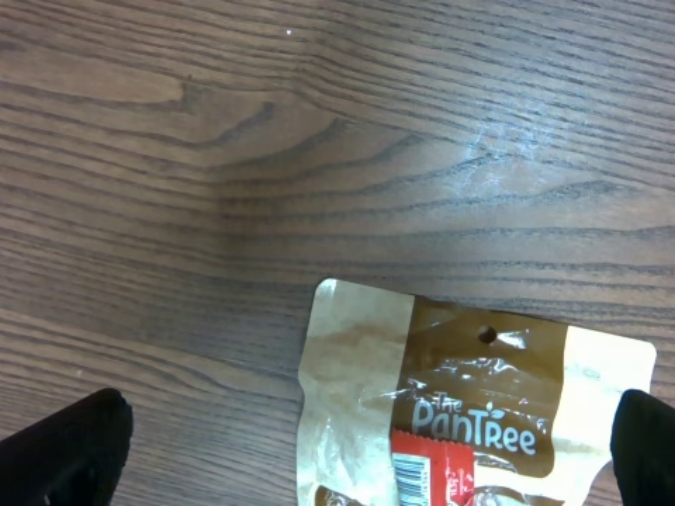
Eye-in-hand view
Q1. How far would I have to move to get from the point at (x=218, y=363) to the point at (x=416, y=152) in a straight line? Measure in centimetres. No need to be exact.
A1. 13 cm

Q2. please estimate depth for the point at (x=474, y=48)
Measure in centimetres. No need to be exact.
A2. 18 cm

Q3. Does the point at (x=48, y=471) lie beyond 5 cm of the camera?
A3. yep

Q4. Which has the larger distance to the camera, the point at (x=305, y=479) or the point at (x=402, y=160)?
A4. the point at (x=305, y=479)

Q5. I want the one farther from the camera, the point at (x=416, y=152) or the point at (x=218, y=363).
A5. the point at (x=218, y=363)

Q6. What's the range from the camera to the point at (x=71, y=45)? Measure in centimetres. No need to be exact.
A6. 20 cm

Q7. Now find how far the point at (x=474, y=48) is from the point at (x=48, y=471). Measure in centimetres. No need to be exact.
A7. 19 cm

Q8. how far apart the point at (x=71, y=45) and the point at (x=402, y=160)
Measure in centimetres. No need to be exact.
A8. 15 cm

